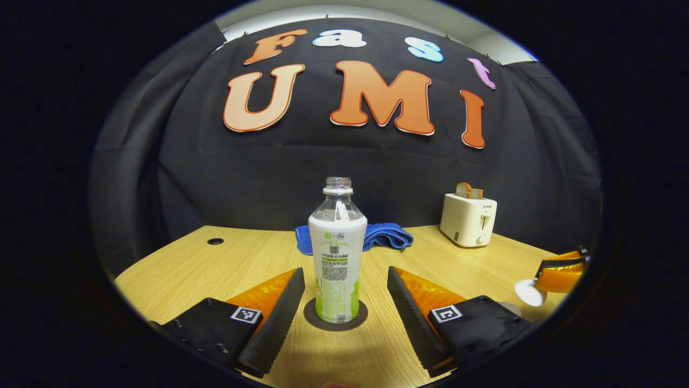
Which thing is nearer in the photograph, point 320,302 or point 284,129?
point 320,302

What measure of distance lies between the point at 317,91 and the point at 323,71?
10.5 centimetres

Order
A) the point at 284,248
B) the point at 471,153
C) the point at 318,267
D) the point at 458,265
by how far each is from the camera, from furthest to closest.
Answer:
1. the point at 471,153
2. the point at 284,248
3. the point at 458,265
4. the point at 318,267

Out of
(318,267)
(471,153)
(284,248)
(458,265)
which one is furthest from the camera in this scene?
(471,153)

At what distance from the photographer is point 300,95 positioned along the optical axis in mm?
436

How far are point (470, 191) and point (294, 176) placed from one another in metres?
0.572

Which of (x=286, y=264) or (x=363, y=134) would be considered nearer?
(x=286, y=264)

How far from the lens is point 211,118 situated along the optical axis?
1.370 ft

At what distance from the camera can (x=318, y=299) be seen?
6.58 inches

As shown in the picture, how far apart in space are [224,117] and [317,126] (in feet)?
1.119

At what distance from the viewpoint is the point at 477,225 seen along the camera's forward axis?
37.8 centimetres

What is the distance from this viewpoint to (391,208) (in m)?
0.574

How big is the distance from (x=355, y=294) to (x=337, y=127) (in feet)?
1.534

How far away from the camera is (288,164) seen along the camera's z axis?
0.485 meters

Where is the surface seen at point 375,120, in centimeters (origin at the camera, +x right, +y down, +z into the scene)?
(9.9, -26.0, 47.0)

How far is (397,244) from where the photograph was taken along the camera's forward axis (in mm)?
423

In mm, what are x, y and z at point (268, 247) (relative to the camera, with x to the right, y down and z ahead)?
(-198, 153, 408)

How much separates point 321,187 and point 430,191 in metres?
0.385

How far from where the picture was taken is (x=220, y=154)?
0.446 m

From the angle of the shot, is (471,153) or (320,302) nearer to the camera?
(320,302)

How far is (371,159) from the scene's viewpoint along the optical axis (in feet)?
1.679

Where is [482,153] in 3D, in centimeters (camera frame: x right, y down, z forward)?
(60.9, -21.3, 55.3)

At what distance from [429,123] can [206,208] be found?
0.871 metres
